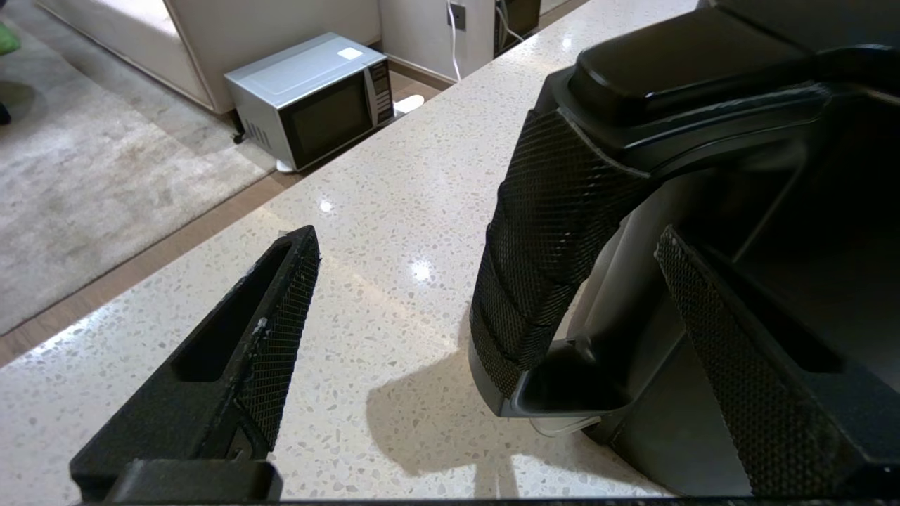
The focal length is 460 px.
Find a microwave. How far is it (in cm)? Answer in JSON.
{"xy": [311, 93], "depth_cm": 144.5}
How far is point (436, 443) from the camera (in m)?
0.22
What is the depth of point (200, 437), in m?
0.06
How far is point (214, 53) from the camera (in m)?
1.45
